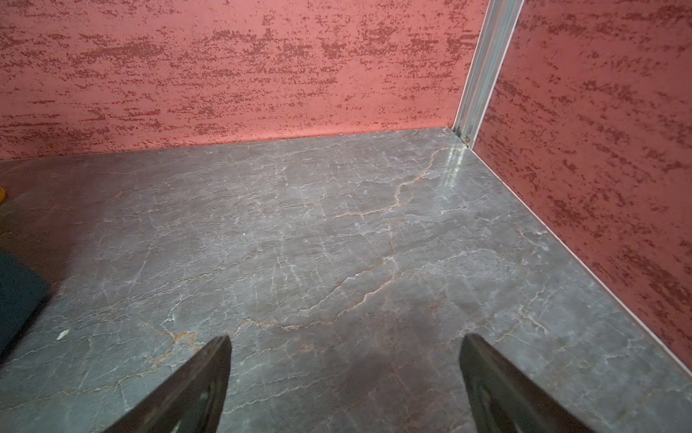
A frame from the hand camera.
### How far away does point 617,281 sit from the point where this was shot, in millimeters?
That's 259 mm.

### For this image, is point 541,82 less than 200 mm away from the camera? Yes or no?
no

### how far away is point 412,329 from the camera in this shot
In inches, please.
The camera is 7.5 in from point 412,329.

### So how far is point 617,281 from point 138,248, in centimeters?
I get 50.7 cm.

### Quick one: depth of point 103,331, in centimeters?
19.2 cm or so.

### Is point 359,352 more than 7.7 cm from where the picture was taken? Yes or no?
yes

